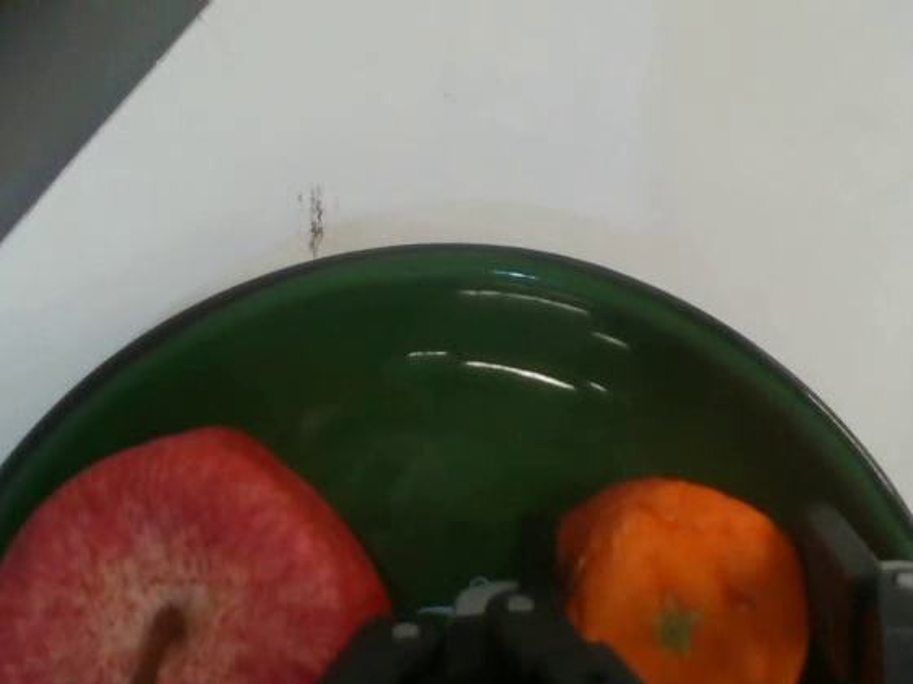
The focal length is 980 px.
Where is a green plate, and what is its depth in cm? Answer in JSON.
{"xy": [457, 391], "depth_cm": 23.8}
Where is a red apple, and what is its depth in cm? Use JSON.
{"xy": [175, 598], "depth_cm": 17.6}
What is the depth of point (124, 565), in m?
0.18
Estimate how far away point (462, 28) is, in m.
0.27
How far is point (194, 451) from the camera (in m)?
0.18
